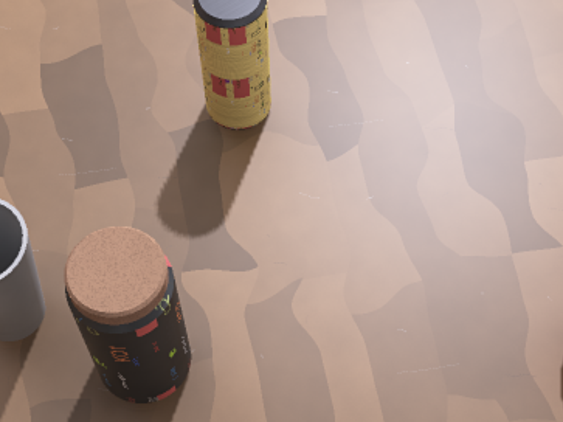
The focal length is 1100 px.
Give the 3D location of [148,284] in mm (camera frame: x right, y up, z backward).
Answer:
(-80, -44, -663)

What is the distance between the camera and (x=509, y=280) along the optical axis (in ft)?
2.707

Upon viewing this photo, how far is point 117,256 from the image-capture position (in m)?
0.673

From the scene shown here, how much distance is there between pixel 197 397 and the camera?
0.782 metres

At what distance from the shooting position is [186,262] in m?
0.837

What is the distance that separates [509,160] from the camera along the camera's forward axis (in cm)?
87.9

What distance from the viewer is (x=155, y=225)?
2.800 feet

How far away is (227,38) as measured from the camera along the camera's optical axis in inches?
31.22

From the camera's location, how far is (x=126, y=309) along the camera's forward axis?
0.655 metres

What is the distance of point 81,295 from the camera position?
0.660 metres
